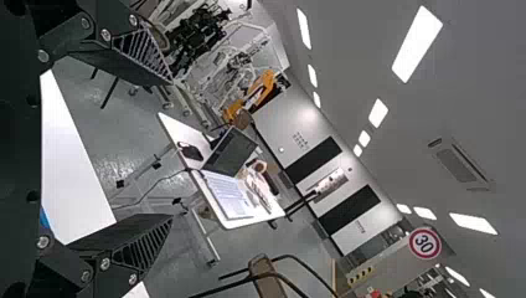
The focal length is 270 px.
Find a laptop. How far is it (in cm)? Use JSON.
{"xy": [236, 145], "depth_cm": 126.2}
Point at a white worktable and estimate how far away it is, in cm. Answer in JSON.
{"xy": [77, 209], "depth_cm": 41.5}
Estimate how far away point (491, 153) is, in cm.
291.5
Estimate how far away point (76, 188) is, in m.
0.439
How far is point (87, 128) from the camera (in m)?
1.896
